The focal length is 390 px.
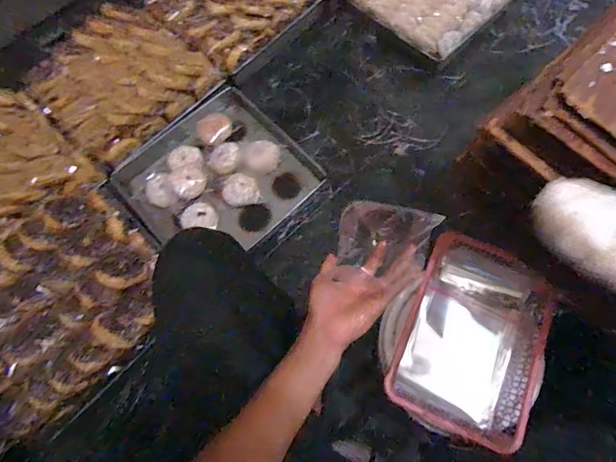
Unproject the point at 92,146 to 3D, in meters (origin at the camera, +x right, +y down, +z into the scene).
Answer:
(-0.543, -0.219, 1.044)

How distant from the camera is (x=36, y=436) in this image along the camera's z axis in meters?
0.854

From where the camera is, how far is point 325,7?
1159 millimetres

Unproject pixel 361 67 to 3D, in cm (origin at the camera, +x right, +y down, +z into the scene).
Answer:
(17.0, -51.7, 118.0)

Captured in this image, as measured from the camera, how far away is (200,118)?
1120mm

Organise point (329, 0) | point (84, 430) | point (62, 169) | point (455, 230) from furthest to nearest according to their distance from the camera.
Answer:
1. point (329, 0)
2. point (62, 169)
3. point (84, 430)
4. point (455, 230)

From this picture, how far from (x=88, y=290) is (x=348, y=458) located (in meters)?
0.633

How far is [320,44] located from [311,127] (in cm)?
28.8

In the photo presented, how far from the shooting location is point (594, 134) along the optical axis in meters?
0.288

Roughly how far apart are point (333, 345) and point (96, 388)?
0.723m

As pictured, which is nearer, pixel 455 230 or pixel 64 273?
pixel 455 230

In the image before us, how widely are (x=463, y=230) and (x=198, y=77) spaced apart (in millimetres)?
831

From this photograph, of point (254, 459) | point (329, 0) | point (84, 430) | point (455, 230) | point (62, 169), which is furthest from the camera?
point (329, 0)

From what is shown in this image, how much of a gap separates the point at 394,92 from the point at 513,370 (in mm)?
836

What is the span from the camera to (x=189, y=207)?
105.2 centimetres

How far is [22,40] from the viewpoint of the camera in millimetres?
1164

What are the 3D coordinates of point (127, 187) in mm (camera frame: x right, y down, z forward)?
(-485, -121, 1112)

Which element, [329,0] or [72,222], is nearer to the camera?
[72,222]

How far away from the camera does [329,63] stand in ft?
3.903

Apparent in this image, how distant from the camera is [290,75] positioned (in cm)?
117.5

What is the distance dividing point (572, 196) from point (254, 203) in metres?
0.890

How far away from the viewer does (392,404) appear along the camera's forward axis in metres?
0.556

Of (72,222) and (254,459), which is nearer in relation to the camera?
(254,459)
